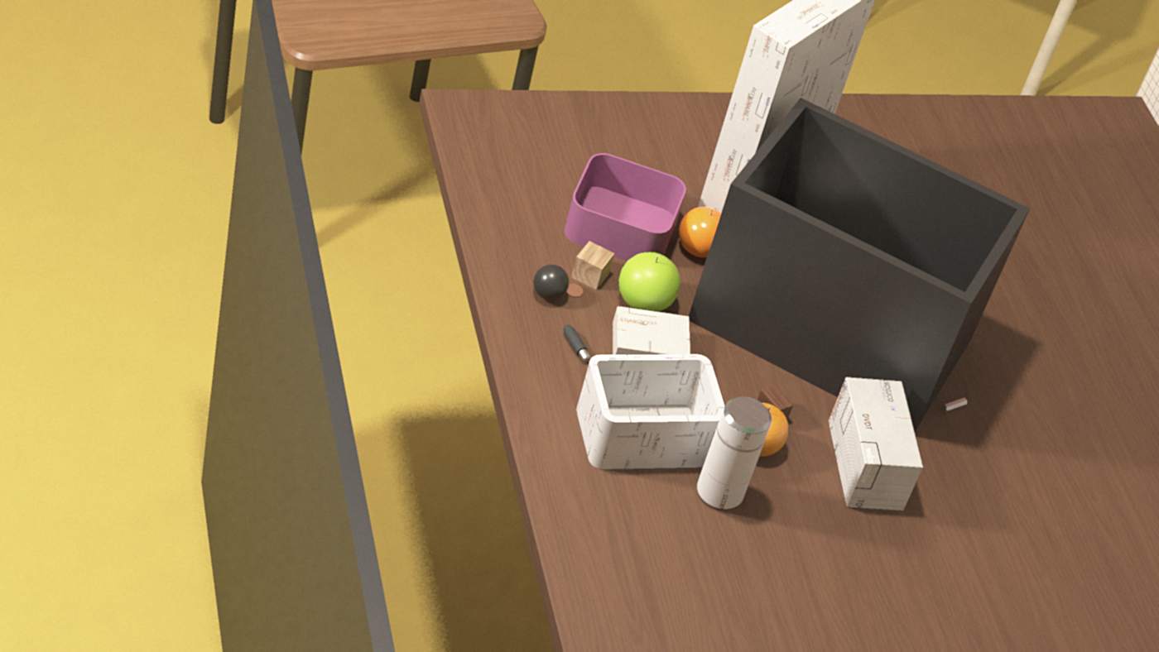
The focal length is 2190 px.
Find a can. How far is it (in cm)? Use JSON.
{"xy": [733, 453], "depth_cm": 235.1}
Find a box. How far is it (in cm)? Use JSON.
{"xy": [874, 444], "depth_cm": 242.7}
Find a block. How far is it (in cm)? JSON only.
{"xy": [593, 265], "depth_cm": 260.8}
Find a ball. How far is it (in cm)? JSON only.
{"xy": [551, 282], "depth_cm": 257.1}
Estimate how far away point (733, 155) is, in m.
2.655
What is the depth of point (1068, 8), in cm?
423.1
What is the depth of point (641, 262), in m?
2.583
